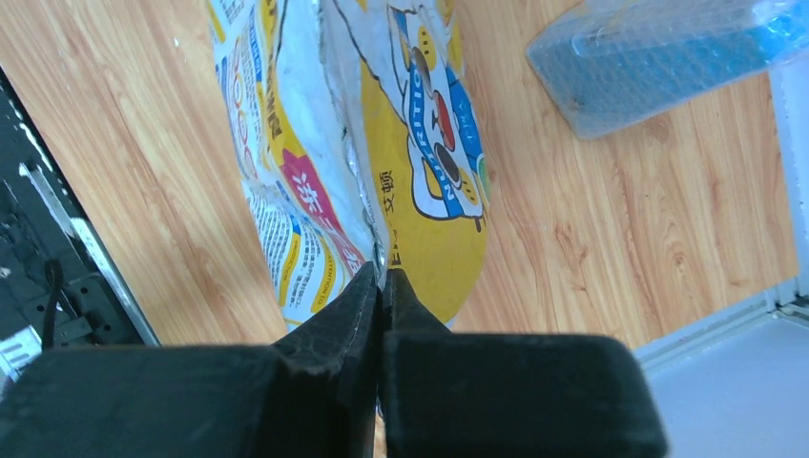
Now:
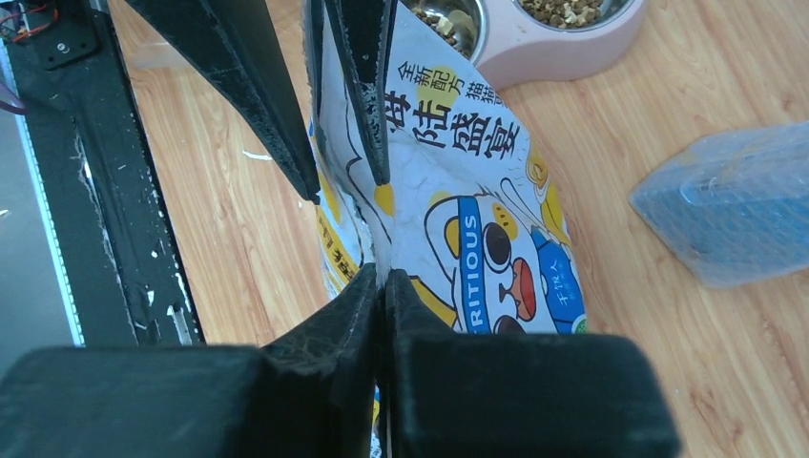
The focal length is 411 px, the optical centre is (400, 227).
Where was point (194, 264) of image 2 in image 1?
[44, 113]
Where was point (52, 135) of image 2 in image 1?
out of view
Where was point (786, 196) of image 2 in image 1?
[656, 44]
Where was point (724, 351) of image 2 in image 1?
[584, 193]
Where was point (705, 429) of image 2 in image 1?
[561, 255]
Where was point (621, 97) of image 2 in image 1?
out of view
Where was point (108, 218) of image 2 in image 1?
out of view
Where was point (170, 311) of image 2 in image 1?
[23, 170]
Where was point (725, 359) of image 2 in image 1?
[584, 199]
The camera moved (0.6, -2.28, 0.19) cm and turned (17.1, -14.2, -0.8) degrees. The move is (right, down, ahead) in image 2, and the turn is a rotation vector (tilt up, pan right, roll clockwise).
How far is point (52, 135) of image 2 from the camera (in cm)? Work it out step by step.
Match in image 1: out of view, so can't triangulate
Depth ≈ 45.4 cm
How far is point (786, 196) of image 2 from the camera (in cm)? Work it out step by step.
Match in image 1: (656, 44)
Lens distortion: small
Corrected for the turn = (656, 44) rotated by (-17.1, 14.2, 0.8) degrees = (794, 160)
Shift in y = 160 − 196 = -36 px
Pixels from centre = 160 − 227 = -67 px
Depth = (focal length × move down − pixels from centre × move ahead) / shift = (411 × (-2.28) − (-67) × 0.19) / (-36) = (-937.08 − (-12.73)) / (-36) = -924.35 / (-36) = 25.7 cm
